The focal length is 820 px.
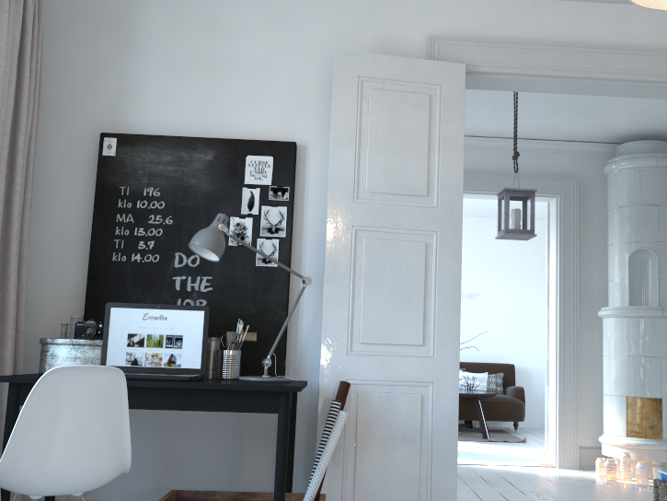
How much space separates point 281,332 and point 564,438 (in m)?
3.97

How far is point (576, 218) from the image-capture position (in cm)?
703

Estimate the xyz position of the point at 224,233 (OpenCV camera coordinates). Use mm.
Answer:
(-470, -75, 3586)

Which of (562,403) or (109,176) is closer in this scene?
(109,176)

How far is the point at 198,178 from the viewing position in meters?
4.00

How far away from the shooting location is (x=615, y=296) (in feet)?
21.8

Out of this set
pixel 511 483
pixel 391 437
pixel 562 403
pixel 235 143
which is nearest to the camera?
pixel 391 437

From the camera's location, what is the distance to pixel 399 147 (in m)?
3.94

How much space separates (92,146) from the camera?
408 cm

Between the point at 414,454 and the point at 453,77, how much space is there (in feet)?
6.02

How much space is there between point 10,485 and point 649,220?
5.36 metres

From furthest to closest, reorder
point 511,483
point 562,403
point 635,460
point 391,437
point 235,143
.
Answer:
point 562,403 > point 635,460 > point 511,483 > point 235,143 > point 391,437

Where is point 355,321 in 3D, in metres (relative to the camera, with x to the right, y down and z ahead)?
(0.10, 0.33, 3.82)

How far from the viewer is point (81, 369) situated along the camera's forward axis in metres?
2.64

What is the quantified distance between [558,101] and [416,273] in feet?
9.11

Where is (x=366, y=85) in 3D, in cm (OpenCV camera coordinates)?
(16, -81, 396)

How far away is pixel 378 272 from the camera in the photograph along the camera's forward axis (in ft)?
12.6

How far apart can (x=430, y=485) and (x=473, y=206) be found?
695 cm

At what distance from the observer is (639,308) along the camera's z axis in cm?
636

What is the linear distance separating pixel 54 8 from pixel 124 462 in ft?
8.06

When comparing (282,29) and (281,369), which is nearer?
(281,369)

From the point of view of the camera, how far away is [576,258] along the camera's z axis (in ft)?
22.9

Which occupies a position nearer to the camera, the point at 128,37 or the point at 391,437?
the point at 391,437
